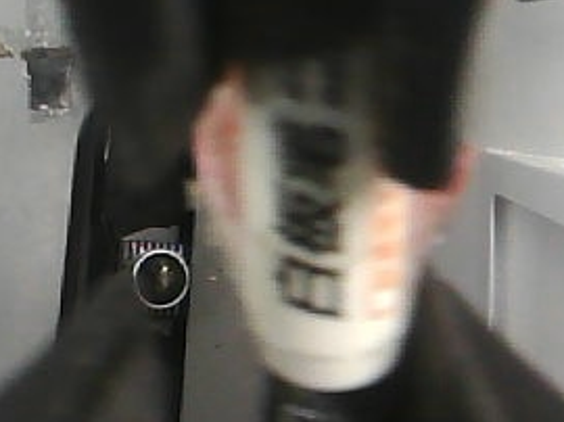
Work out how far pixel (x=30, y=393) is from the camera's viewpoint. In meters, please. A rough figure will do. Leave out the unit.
0.09
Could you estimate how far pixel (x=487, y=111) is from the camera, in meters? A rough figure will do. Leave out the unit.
0.56
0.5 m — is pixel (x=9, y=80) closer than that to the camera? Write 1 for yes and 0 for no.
0
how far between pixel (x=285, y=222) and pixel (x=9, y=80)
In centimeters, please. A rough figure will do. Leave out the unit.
98
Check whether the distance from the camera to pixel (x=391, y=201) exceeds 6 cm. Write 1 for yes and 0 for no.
1
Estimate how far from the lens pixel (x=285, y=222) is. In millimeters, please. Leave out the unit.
92
